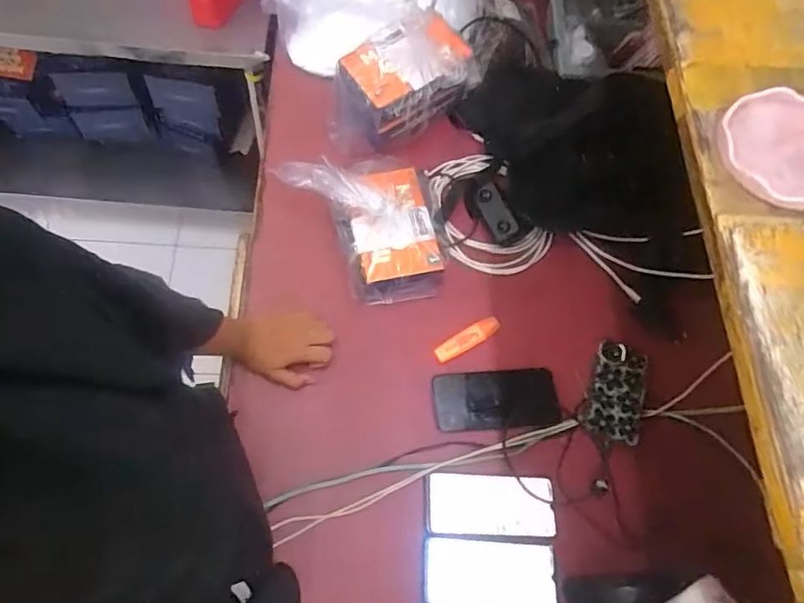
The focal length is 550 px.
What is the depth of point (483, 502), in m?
0.691
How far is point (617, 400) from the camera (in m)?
0.750
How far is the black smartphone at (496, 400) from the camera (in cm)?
75.3
